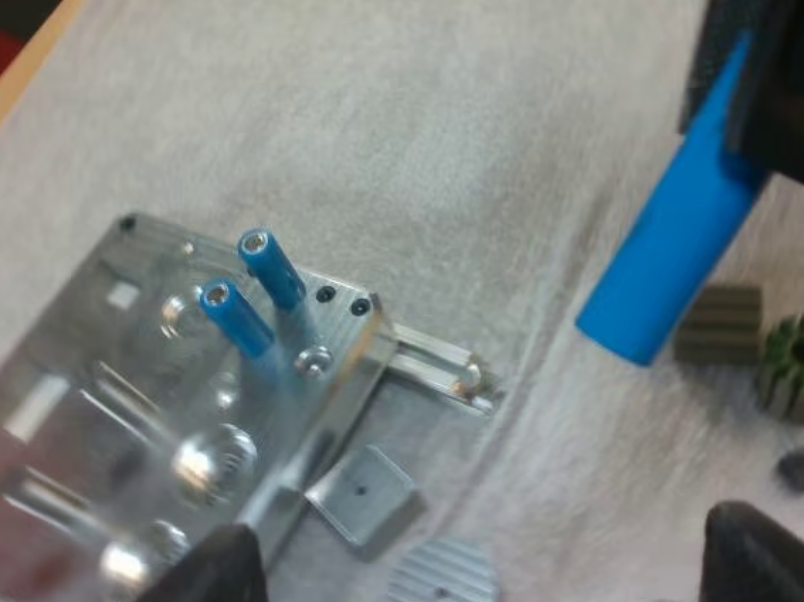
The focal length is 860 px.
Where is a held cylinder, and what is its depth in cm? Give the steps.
Location: (675, 235)
Endpoints: (660, 181), (739, 228)
Span in the image = √((739 − 660)² + (228 − 181)²) = 92 px
Physical span ≈ 1.8 cm
Distance = focal length × physical span ÷ span in the image = 860 × 1.8 ÷ 92 = 16.8 cm
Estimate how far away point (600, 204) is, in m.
0.51
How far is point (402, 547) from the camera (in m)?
0.43
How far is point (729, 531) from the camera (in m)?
0.09
